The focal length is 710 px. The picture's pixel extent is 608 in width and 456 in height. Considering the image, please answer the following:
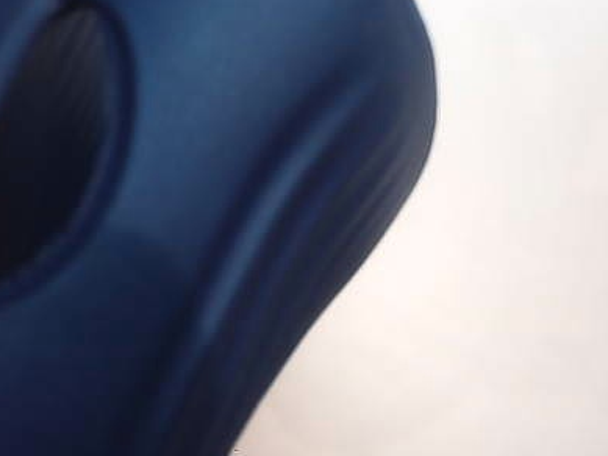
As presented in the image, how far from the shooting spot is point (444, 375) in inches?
10.11

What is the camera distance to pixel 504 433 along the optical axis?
25.6cm

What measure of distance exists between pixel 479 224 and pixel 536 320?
0.04 meters

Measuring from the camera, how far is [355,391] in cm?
25.2

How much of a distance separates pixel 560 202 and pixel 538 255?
22 mm

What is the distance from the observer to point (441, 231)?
266 mm

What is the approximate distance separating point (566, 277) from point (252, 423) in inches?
4.90

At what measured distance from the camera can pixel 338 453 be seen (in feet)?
0.81

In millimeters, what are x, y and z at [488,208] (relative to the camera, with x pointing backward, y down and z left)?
(-269, -7, -68)

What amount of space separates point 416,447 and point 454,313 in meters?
0.05

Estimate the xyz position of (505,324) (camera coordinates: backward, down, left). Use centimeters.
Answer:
(-26.2, 3.4, -7.1)

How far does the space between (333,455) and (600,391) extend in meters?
0.10

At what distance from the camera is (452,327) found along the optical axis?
26.0 cm

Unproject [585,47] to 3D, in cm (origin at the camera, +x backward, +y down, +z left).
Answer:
(-28.4, -7.1, -10.9)

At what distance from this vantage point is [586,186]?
0.900ft

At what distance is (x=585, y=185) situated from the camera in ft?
0.90

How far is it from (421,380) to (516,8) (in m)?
0.15

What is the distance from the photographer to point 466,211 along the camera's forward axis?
0.879 ft
